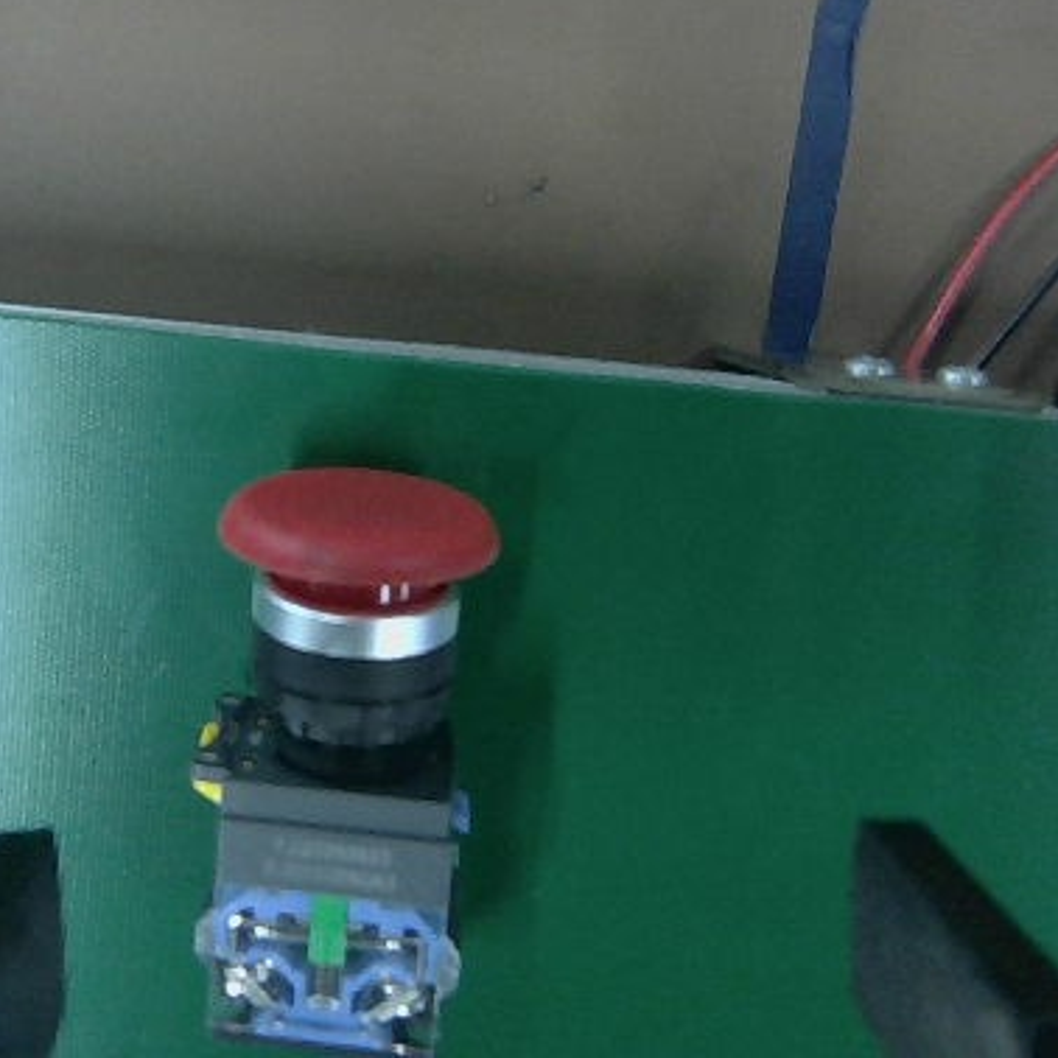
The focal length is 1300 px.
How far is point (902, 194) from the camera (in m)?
0.262
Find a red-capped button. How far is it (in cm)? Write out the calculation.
Position in the image: (331, 527)
Edge pixels: (221, 527), (498, 545)
Apparent size = √((498 - 221)² + (545 - 527)²) = 278 px
Physical size ≈ 4.0 cm
Distance from the camera = focal length · physical size / apparent size = 1300 · 4.0 / 278 = 18.7 cm
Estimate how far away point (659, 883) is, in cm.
20.6
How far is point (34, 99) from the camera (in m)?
0.270
